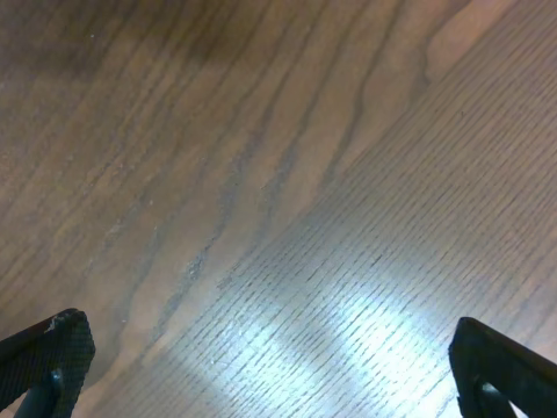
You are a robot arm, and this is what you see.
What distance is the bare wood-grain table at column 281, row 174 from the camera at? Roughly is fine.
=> About 200 millimeters
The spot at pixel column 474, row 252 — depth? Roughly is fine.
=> About 223 millimeters
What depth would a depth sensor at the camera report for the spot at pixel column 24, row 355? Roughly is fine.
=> About 73 millimeters
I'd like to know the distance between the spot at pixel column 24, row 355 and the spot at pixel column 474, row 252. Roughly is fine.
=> About 223 millimeters
